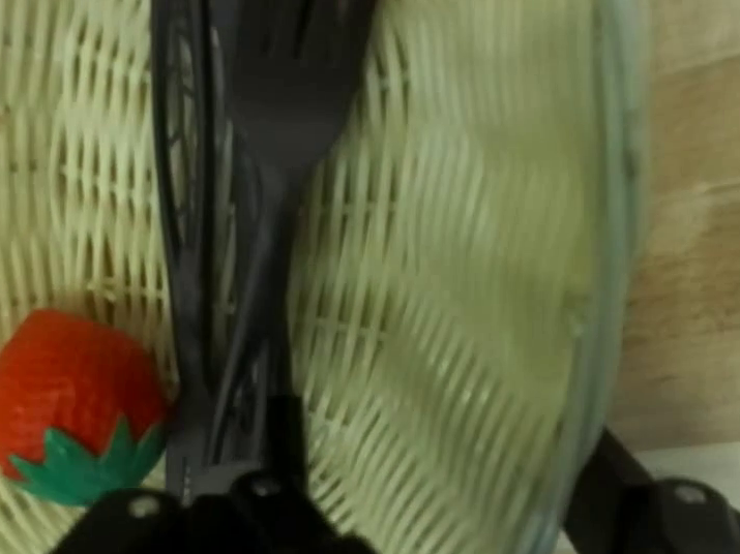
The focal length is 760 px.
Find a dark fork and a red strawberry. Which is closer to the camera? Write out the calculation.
Dark fork: at (303, 29), depth ≈ 14.3 cm
Red strawberry: at (72, 393), depth ≈ 16.3 cm
Compare the depths: 14.3 < 16.3
Closer to the camera: dark fork
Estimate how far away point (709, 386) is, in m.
0.158
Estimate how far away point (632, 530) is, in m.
0.131
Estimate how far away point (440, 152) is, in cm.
15.4
